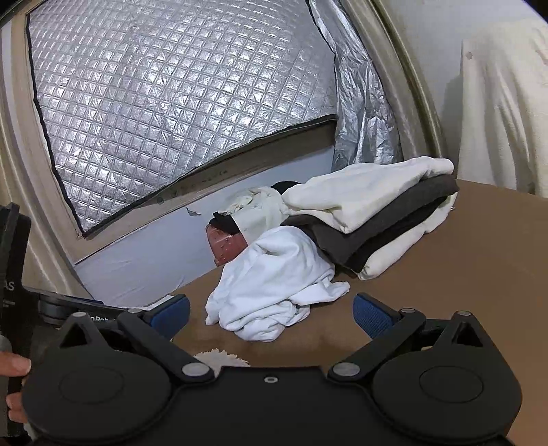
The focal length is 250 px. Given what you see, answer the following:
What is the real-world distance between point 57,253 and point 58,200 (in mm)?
270

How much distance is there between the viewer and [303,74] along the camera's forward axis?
35.80 inches

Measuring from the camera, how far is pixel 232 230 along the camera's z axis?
904 millimetres

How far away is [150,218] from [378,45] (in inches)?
54.22

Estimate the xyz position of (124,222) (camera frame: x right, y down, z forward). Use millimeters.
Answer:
(-670, -85, 1052)

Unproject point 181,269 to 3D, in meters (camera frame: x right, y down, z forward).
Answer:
(-0.430, 0.140, 1.194)

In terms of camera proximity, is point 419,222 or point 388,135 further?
point 388,135

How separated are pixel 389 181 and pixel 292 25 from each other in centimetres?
98.3

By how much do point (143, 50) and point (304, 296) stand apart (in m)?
1.17

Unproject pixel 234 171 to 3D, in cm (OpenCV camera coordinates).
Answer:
(-15.6, -30.6, 111.1)

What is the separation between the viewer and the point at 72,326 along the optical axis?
0.07 metres

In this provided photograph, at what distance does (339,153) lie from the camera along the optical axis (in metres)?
1.14

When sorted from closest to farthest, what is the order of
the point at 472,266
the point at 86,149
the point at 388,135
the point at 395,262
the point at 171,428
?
the point at 171,428
the point at 472,266
the point at 395,262
the point at 86,149
the point at 388,135

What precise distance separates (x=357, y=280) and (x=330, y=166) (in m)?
0.85

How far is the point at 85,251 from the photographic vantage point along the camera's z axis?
104.6 centimetres

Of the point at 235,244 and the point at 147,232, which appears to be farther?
the point at 147,232

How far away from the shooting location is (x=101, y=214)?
3.197 feet

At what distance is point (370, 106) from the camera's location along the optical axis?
1.05m

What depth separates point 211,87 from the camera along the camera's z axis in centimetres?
89.2

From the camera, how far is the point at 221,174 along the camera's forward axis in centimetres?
109.9

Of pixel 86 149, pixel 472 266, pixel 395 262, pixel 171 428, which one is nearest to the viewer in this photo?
pixel 171 428

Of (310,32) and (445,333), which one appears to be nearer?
(445,333)

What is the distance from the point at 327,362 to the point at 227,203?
0.85 m
